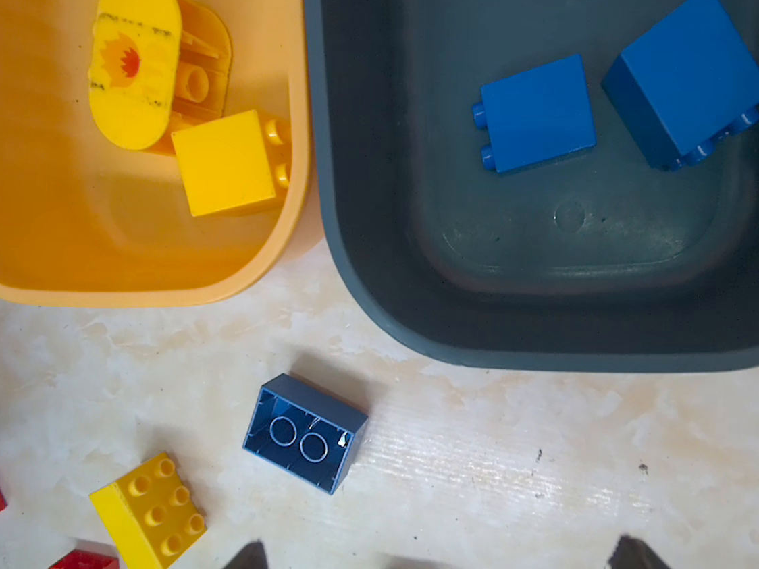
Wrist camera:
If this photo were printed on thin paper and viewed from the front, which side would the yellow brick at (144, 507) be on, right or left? left
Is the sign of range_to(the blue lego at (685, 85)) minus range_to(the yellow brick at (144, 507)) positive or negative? negative
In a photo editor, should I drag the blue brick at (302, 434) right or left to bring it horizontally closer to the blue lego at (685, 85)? right
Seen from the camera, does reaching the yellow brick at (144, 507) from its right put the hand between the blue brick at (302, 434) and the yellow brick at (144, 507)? yes
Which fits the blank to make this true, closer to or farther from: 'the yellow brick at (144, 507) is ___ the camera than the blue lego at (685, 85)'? farther from
